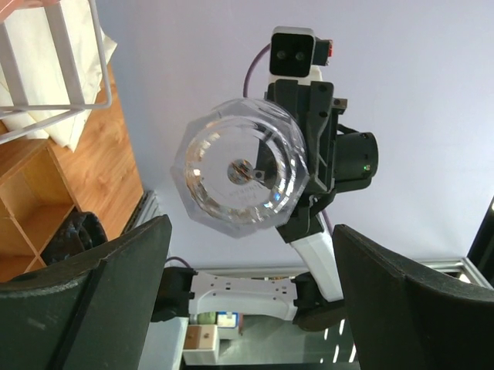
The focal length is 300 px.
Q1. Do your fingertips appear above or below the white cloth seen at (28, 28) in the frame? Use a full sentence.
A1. The fingertips appear below the white cloth seen at (28, 28) in the frame.

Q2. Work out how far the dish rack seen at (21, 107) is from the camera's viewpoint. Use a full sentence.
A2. In this image, the depth of the dish rack seen at (21, 107) is roughly 28.4 centimeters.

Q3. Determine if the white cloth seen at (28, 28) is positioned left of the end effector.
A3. yes

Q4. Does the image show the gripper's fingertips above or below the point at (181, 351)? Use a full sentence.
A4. In the image, the gripper's fingertips are above the point at (181, 351).

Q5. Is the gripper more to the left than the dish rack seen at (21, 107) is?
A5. no

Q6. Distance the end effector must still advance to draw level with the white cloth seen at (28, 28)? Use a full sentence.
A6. For the fingertips to be even with the white cloth seen at (28, 28), the arm must advance 28.0 centimeters.

